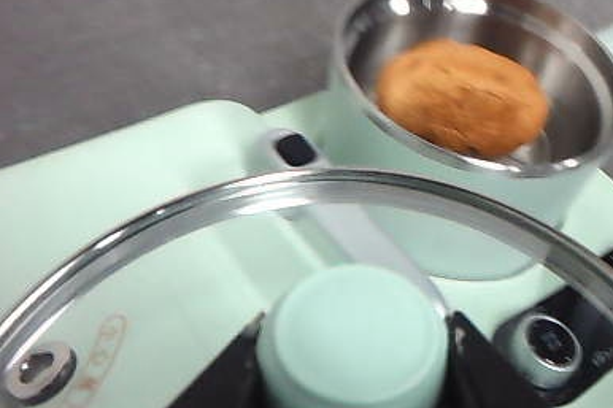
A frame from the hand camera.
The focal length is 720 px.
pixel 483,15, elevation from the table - 12.2 cm
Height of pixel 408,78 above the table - 12.8 cm
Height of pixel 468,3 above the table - 12.7 cm
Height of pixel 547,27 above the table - 12.7 cm
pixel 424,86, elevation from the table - 12.9 cm
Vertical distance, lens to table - 37.4 cm
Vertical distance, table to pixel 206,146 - 8.4 cm
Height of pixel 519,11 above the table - 12.9 cm
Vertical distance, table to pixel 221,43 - 0.0 cm
